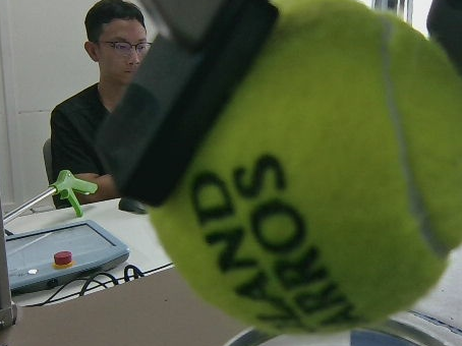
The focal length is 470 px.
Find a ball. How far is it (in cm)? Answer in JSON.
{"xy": [322, 206], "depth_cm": 8.8}
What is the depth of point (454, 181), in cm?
9.7
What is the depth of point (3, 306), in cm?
50.5
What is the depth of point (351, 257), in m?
0.094
